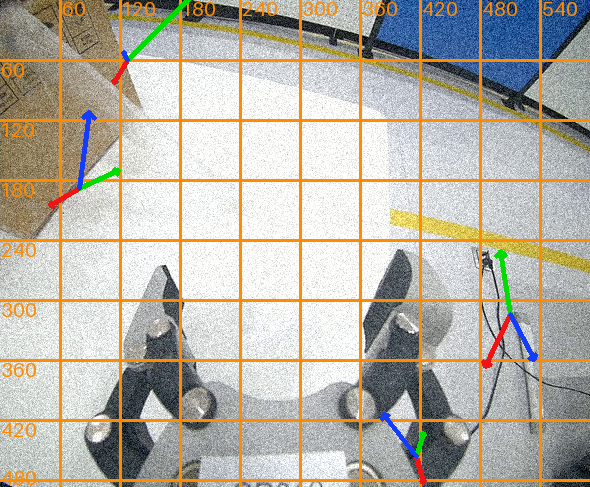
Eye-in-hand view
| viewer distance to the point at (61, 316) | 0.19m |
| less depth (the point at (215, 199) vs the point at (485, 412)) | the point at (215, 199) |
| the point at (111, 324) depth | 0.20m |
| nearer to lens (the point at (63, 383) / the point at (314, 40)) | the point at (63, 383) |
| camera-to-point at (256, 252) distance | 0.25m |
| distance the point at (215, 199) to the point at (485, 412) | 1.13m |
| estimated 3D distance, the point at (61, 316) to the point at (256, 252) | 0.19m |
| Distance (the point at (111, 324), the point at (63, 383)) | 0.06m |
